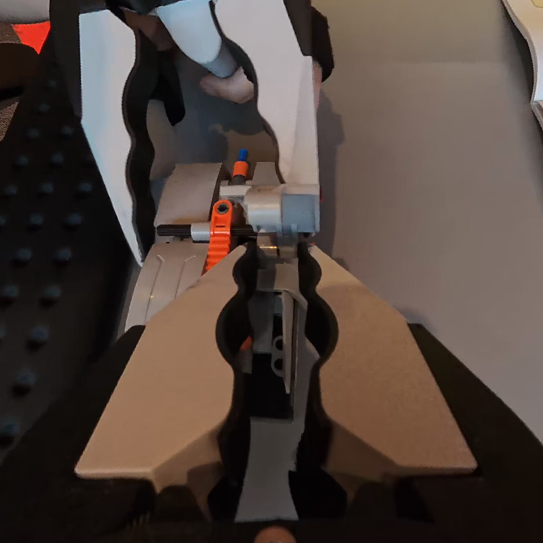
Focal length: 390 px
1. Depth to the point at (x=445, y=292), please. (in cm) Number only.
19.6
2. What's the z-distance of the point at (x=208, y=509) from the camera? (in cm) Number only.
16.8
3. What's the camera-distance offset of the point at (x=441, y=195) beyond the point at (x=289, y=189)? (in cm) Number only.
8.0
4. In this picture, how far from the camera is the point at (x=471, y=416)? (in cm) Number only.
7.1
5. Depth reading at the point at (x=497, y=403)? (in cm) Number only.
7.3
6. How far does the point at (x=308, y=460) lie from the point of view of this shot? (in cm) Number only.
17.1
